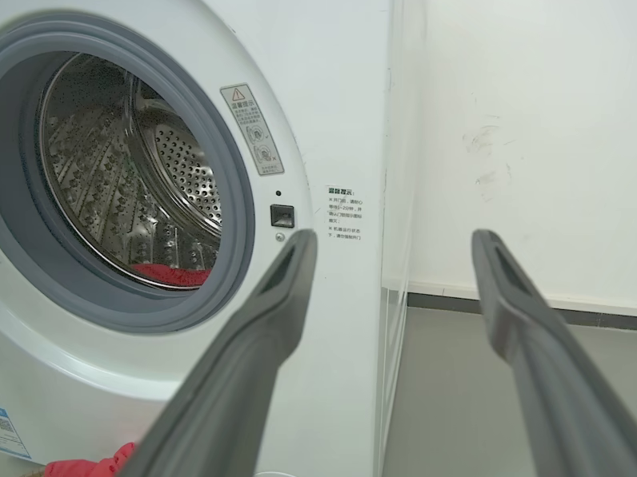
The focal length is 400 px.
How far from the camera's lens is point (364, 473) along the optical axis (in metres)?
0.483

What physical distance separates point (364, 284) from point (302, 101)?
0.170 metres

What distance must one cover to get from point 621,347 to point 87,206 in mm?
1162

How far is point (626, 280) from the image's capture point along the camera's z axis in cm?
84.8

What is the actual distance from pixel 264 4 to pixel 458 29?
647mm

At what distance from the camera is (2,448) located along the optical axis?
695 mm

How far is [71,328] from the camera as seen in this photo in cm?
54.7

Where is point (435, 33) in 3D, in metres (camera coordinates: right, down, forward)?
(0.244, -0.435, 0.787)

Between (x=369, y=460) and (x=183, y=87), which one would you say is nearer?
(x=183, y=87)

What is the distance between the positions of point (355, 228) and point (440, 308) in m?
0.785

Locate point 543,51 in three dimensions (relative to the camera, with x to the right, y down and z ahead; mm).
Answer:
(465, -392, 737)

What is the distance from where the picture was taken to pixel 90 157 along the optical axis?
0.755m

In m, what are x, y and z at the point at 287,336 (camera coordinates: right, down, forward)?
(-0.006, 0.021, 0.090)

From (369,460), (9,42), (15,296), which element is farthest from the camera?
(15,296)

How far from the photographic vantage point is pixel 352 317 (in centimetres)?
38.8

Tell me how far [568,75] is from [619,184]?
0.273m

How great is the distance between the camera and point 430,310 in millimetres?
1044

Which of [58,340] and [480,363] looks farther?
[480,363]

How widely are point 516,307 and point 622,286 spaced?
1.053m

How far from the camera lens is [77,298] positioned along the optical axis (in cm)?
52.5

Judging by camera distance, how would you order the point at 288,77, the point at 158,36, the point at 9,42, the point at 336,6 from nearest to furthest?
the point at 336,6, the point at 288,77, the point at 158,36, the point at 9,42

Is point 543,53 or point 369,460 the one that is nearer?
point 369,460

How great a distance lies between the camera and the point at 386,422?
0.579 meters
